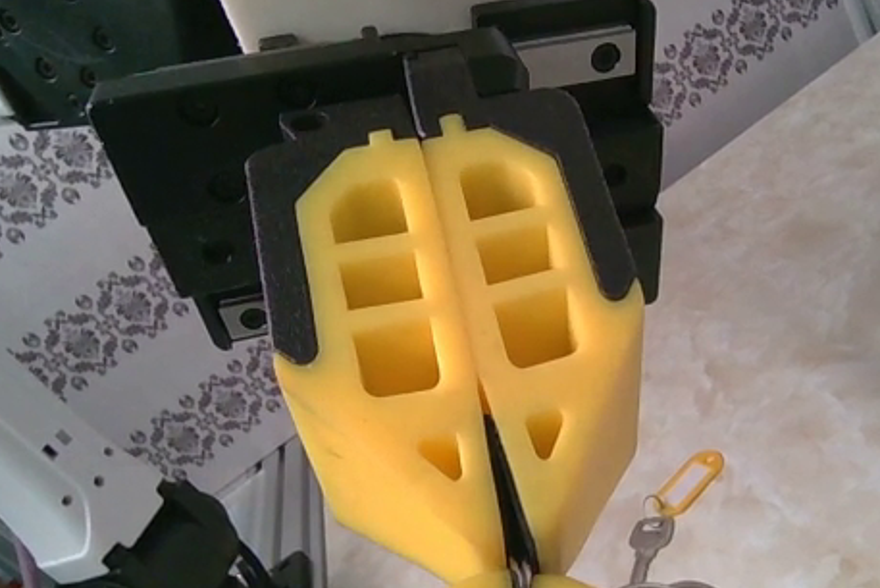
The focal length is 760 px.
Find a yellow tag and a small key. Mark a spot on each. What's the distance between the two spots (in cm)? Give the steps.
Yellow tag: at (703, 467), depth ≈ 42.7 cm
Small key: at (651, 533), depth ≈ 41.0 cm
Difference in the image plane ≈ 4.6 cm
Depth difference = 42.7 - 41.0 = 1.7 cm
Distance = sqrt(difference in the image plane^2 + depth difference^2) = sqrt(4.6^2 + 1.7^2) = 4.9 cm
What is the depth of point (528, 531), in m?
0.093
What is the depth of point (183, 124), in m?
0.126
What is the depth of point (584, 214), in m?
0.113
